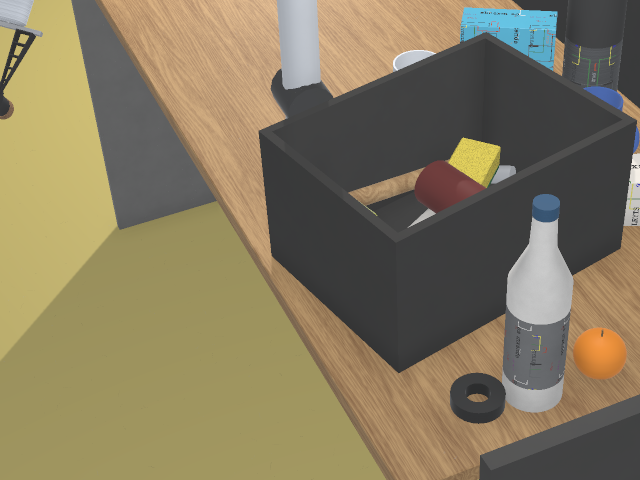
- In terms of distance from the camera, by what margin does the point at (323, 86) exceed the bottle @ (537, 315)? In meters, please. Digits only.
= 0.41
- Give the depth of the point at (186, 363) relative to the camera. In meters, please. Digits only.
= 2.73
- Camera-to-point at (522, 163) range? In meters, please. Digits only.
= 1.85
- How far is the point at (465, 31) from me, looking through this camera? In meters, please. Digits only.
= 1.89
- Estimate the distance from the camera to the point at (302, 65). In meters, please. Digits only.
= 1.81
